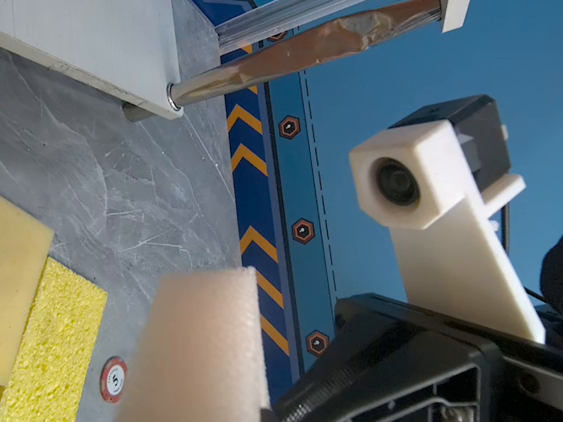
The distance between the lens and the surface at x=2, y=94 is 284 millimetres.
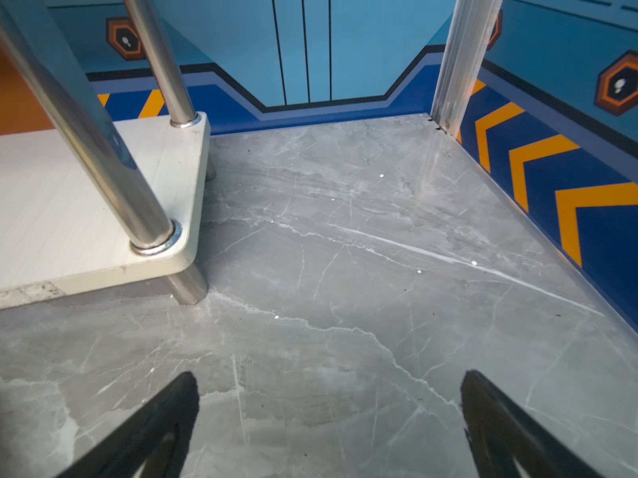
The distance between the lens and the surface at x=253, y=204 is 294 millimetres.
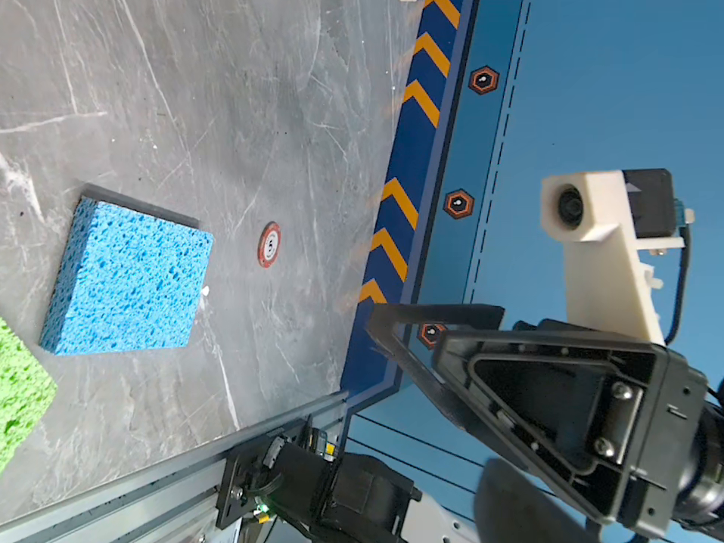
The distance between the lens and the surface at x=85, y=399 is 276 millimetres.
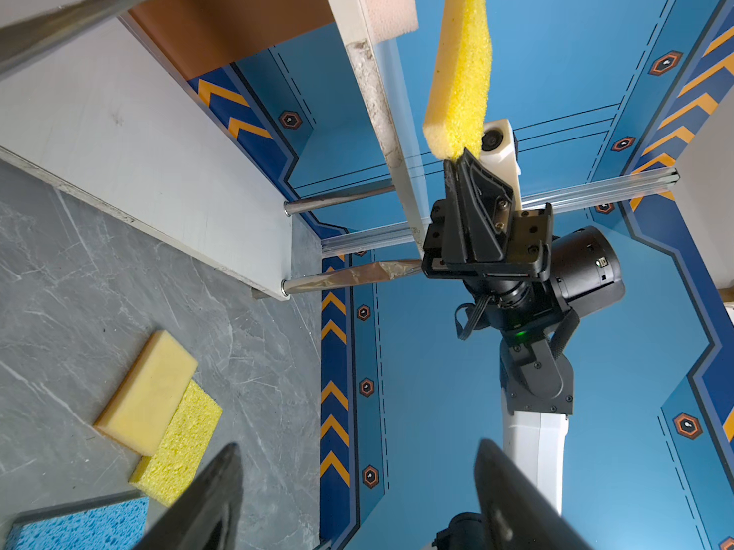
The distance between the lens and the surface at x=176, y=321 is 459 millimetres.
